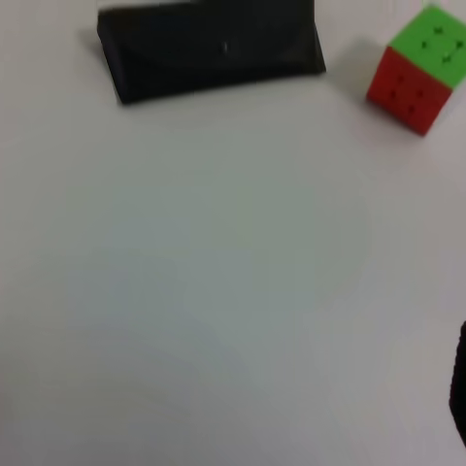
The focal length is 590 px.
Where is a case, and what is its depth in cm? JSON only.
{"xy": [211, 49], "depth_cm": 40.6}
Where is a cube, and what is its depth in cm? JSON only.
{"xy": [429, 65], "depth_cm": 36.3}
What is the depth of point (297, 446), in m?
0.316
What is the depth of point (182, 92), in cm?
40.9
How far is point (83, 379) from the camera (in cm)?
32.9
